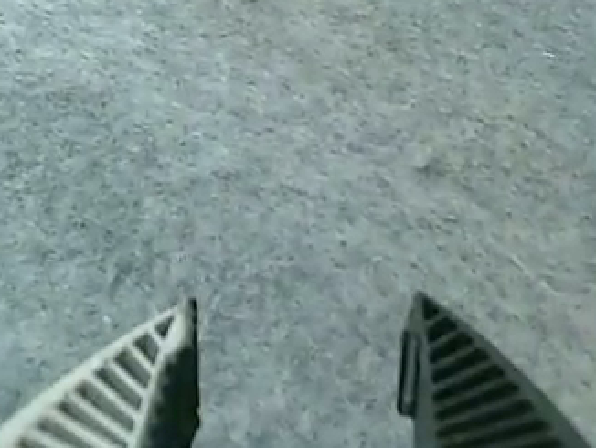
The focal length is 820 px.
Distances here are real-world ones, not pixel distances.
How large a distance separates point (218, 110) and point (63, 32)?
5.5cm

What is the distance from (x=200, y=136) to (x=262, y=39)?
0.048 meters

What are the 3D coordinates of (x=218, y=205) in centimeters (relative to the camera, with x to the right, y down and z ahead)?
(-2.2, -0.5, 23.2)

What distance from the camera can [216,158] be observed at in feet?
0.790

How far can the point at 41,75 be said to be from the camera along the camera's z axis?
244 mm

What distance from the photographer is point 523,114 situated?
0.280 m

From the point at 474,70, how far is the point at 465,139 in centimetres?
3.4

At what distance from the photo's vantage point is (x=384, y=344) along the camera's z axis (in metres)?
0.218

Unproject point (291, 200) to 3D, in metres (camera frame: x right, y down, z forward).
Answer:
(-0.002, -0.007, 0.239)

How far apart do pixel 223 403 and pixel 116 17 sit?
134mm

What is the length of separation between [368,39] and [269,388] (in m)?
0.135

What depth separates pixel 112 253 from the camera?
216 millimetres

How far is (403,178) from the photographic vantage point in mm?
251

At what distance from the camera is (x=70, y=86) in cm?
24.4

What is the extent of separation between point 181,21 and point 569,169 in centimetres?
13.6

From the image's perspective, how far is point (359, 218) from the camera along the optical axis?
24.0 centimetres

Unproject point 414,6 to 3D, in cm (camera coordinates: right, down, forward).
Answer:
(4.2, -8.0, 30.0)

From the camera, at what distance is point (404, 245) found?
0.780 feet
